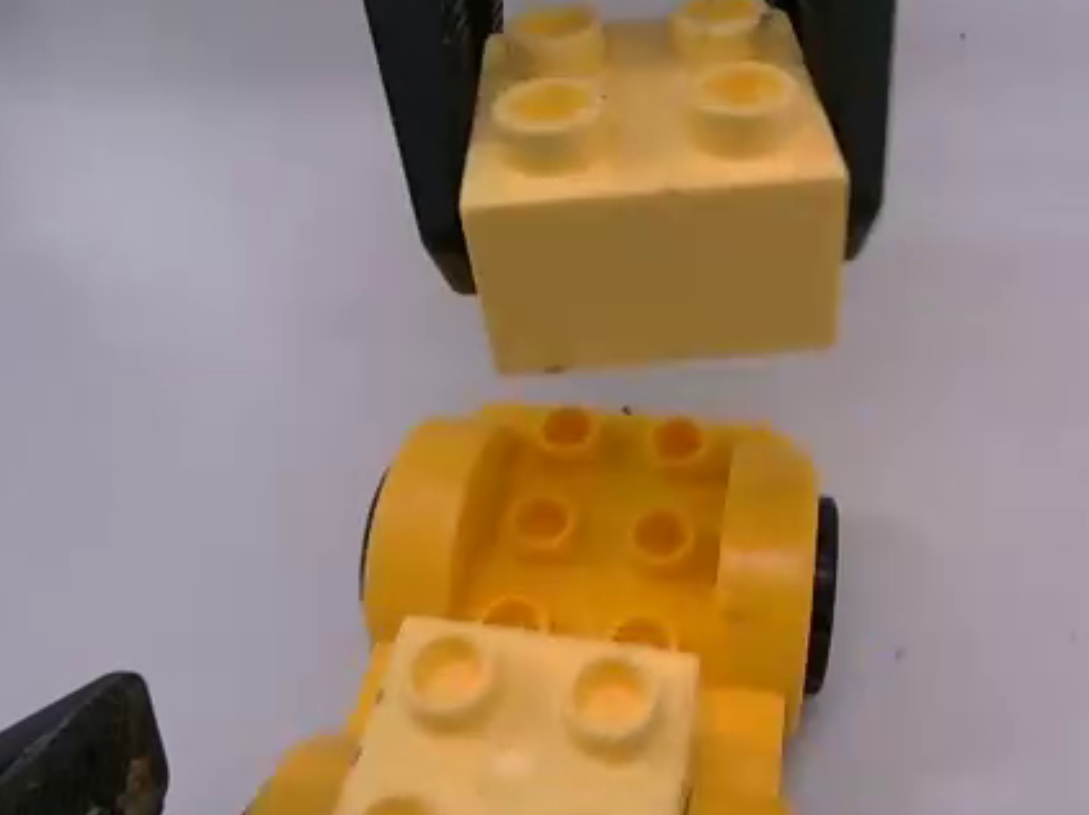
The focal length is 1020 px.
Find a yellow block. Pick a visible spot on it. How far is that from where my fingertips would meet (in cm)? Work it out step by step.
Where the fingertips would meet: at (658, 725), depth: about 9.5 cm
Yellow block: at (571, 522), depth: about 12.8 cm
Forward = object depth - fingertip depth = 12.8 - 9.5 = 3.3 cm
Right of the fingertips: about -1.1 cm
Down from the fingertips: about -1.4 cm
Total distance = sqrt(forward^2 + right^2 + down^2) = sqrt(3.3^2 + (-1.1)^2 + (-1.4)^2) = 3.7 cm
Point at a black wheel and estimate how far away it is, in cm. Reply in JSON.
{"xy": [821, 612], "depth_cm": 12.8}
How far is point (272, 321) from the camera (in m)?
0.20
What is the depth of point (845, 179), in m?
0.08
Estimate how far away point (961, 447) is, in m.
0.17
